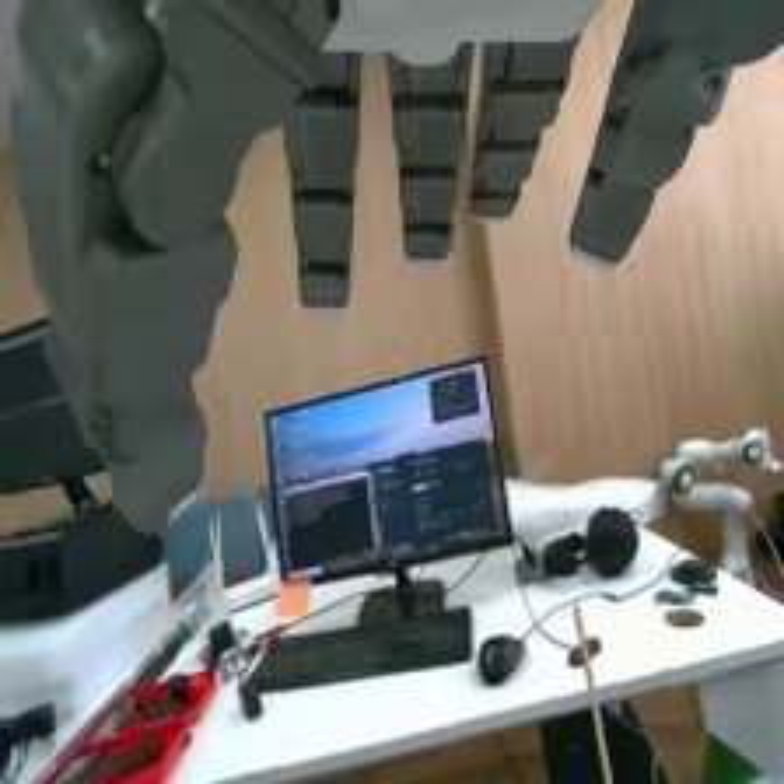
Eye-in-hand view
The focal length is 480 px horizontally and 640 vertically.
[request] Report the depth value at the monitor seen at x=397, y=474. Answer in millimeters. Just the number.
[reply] 1082
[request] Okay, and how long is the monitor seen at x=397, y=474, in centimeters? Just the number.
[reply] 51.4
